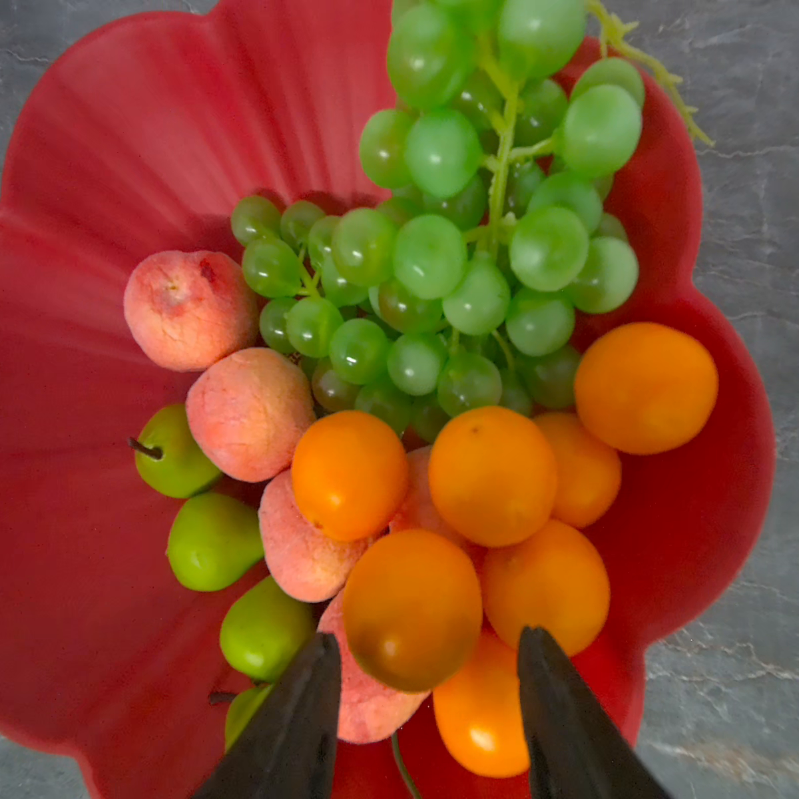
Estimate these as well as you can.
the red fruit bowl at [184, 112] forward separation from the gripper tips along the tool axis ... 4.6 in
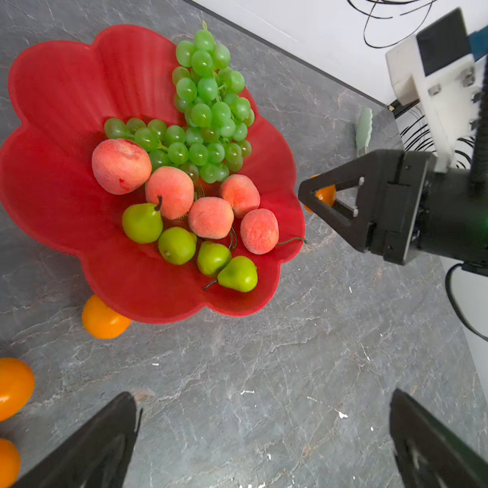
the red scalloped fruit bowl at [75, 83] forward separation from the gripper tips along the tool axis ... 7.3 in
